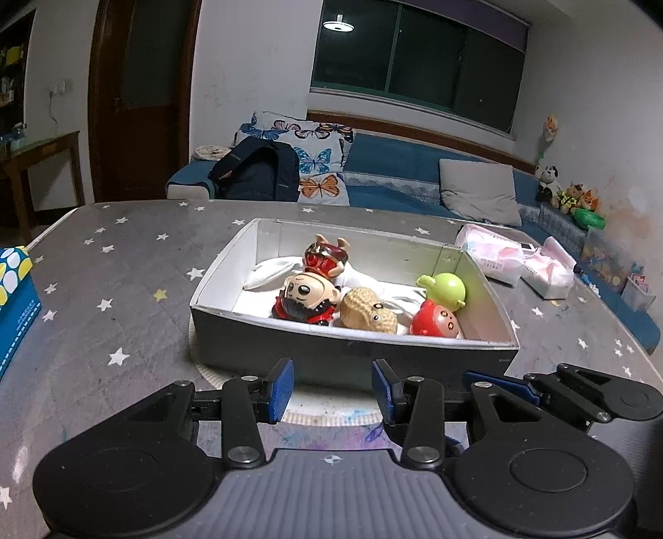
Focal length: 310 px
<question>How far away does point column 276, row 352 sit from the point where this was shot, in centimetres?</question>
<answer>23.8 cm</answer>
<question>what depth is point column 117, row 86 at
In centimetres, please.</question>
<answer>146.6 cm</answer>
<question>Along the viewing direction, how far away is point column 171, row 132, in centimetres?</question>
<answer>178.1 cm</answer>
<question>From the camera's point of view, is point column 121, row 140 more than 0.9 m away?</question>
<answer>yes</answer>
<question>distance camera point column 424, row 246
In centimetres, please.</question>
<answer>38.3 cm</answer>
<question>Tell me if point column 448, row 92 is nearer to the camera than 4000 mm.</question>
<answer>yes</answer>
